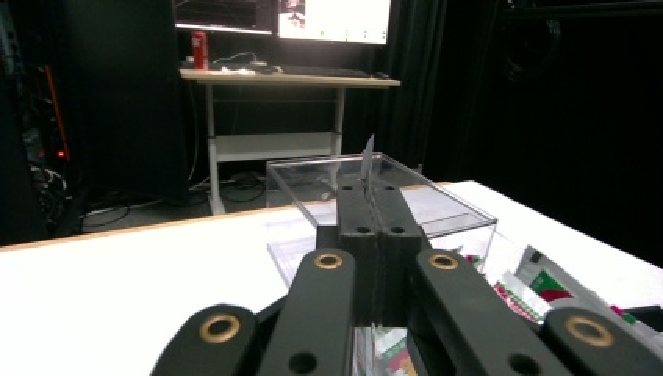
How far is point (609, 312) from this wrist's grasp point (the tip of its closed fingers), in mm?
189

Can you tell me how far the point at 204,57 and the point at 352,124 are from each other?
1.099 m

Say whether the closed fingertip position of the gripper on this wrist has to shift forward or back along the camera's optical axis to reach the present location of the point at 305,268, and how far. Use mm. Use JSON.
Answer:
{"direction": "back", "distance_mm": 45}

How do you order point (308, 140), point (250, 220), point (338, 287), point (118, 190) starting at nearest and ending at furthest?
point (338, 287) → point (250, 220) → point (118, 190) → point (308, 140)

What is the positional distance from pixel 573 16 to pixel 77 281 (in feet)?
4.869

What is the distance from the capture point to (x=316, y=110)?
2017 millimetres

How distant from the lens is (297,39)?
1.700 m

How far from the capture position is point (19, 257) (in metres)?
0.368

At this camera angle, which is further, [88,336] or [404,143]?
[404,143]

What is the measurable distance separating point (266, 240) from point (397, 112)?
2.050 m

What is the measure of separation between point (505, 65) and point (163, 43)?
4.468 feet

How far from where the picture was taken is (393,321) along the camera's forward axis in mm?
82

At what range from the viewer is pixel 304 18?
166.7 cm

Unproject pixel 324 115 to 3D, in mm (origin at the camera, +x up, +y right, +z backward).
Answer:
(441, -44, -2047)

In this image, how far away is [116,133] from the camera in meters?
1.509

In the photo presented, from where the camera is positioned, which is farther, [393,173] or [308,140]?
[308,140]

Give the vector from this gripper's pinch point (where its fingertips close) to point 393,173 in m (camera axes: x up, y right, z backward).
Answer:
(0.026, 0.063, -0.289)

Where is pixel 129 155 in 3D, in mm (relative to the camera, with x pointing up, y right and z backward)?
(149, -927, -1543)

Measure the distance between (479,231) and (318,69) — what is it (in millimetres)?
1544

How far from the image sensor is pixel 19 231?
114.5 cm

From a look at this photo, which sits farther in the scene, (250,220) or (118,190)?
(118,190)

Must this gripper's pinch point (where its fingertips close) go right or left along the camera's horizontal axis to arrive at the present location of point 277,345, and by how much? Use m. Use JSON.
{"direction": "left", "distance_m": 0.017}

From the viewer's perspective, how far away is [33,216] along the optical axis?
1.171 meters

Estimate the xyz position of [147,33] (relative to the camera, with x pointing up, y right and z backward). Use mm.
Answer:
(600, -714, -1307)

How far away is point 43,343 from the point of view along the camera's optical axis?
0.900 ft

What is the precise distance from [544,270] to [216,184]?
1.734 meters

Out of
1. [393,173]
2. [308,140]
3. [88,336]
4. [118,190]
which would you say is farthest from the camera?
[308,140]
